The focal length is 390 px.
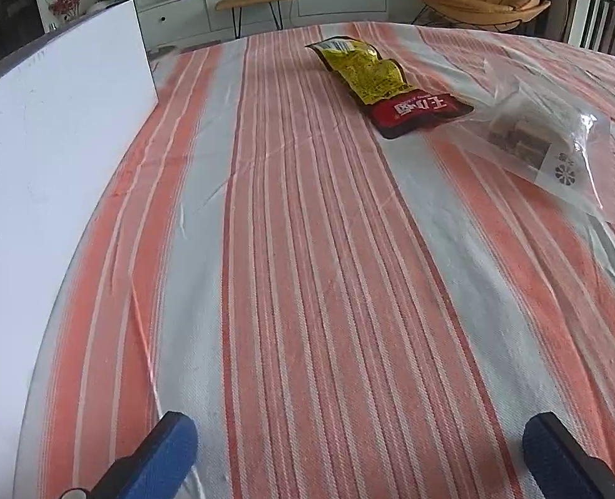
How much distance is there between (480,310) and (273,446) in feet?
0.288

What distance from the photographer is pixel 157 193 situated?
20.4 centimetres

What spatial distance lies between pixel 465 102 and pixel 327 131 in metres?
0.109

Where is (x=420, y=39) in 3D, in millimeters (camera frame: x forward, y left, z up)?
(370, -115, 238)

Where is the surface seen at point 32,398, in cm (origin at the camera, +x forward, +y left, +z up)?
(12.3, 11.9, -5.6)

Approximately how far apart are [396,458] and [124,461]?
0.076 m

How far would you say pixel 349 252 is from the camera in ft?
0.517

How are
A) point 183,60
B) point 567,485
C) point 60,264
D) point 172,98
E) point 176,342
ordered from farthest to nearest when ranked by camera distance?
point 183,60, point 172,98, point 60,264, point 176,342, point 567,485

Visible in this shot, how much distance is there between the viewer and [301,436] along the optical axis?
10.7cm

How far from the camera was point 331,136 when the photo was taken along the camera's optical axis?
225mm

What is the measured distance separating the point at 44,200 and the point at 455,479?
205 mm

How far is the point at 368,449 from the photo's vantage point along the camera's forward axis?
0.334ft

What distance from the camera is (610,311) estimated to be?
0.122 metres

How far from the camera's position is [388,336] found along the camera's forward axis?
12.8cm

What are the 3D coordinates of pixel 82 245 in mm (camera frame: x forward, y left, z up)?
(184, 121, 6)

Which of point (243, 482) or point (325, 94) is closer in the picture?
point (243, 482)

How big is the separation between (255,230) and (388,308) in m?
0.071

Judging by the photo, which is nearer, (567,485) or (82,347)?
(567,485)

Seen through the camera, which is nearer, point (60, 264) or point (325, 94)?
point (60, 264)

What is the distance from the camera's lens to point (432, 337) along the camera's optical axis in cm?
12.6

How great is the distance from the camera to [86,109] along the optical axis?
0.192 metres

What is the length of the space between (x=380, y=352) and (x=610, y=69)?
21.10 inches

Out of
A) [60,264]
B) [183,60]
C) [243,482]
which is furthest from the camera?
[183,60]
